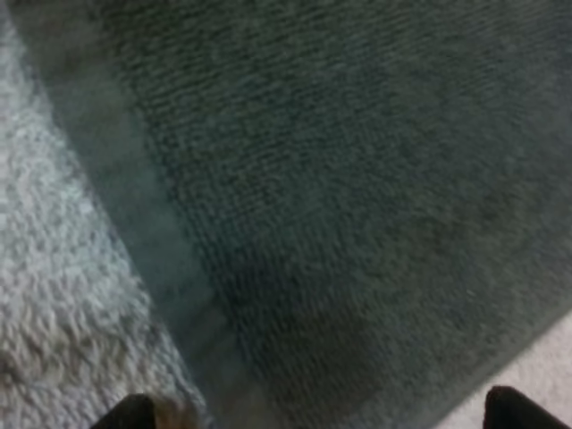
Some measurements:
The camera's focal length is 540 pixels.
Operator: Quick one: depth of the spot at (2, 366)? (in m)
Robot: 0.097 m
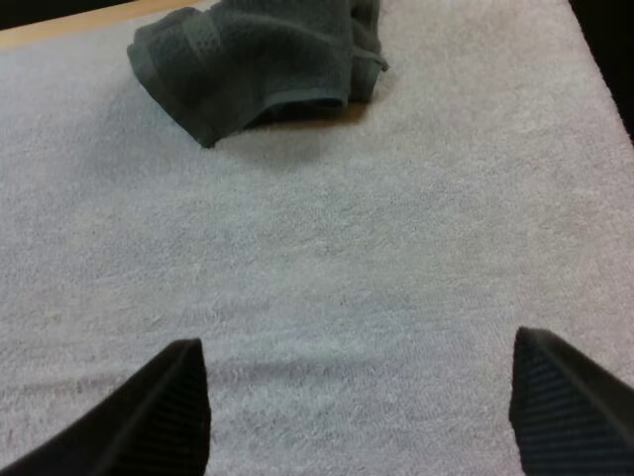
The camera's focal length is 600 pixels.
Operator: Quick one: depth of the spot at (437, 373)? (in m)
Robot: 0.337 m
